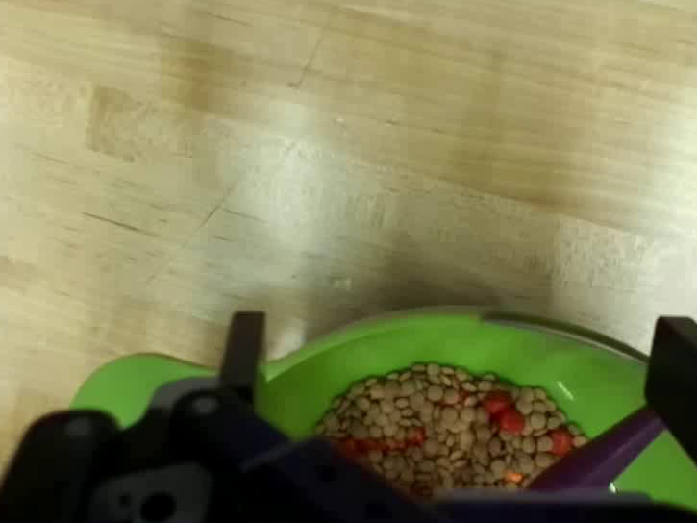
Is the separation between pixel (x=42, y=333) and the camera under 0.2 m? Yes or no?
No
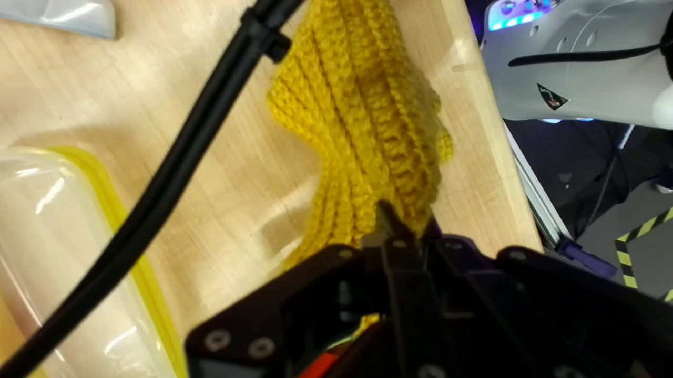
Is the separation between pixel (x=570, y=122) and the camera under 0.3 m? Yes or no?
No
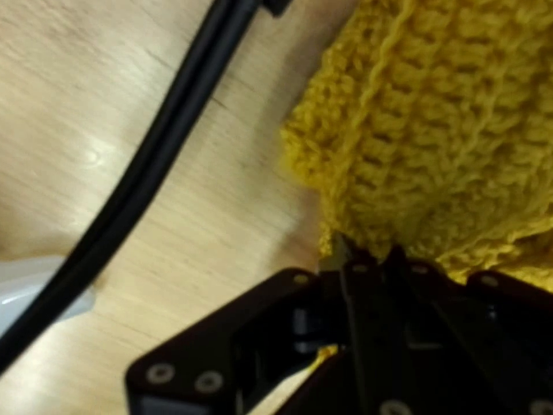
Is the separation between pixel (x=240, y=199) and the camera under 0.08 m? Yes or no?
No
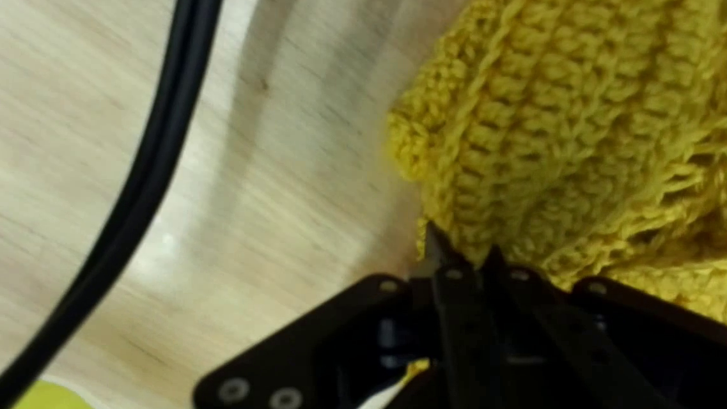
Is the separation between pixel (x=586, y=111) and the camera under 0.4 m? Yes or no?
Yes
